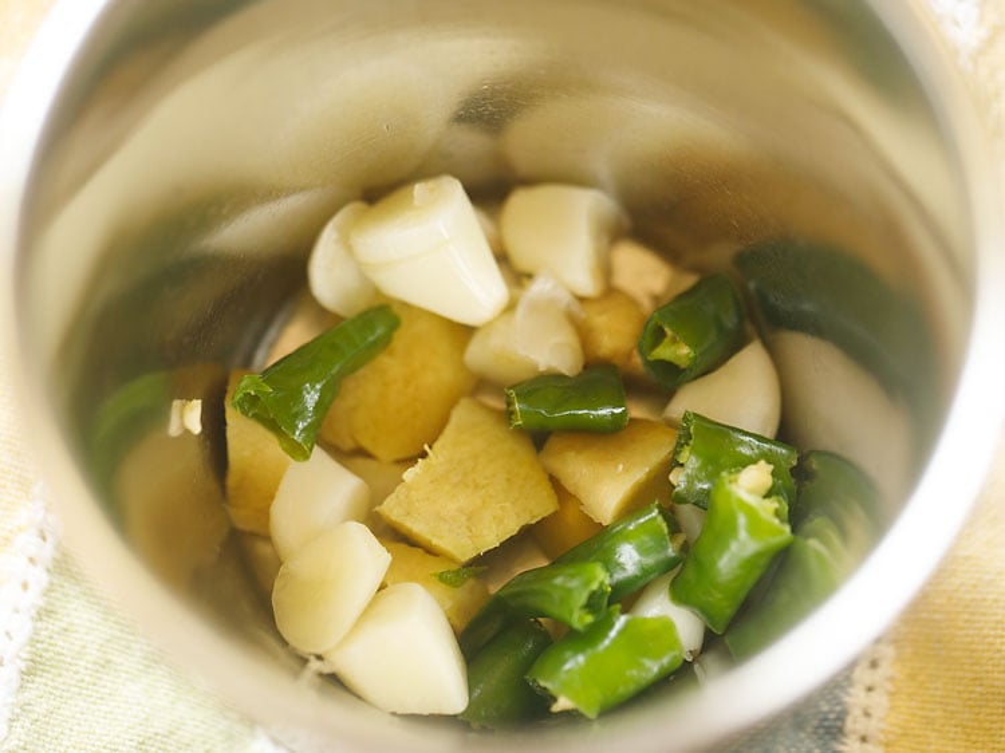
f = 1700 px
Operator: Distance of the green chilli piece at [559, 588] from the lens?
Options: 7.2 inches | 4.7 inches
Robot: 7.2 inches
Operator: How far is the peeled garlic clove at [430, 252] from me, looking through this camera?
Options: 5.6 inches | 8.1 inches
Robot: 8.1 inches
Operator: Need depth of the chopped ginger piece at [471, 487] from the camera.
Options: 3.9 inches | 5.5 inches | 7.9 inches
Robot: 7.9 inches
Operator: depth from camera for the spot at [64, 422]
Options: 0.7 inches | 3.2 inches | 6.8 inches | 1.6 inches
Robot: 6.8 inches
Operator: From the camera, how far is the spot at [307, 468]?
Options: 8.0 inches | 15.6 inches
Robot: 8.0 inches
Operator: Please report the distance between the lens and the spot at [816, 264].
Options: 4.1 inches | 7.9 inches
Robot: 7.9 inches
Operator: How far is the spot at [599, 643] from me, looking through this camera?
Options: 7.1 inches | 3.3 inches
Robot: 7.1 inches
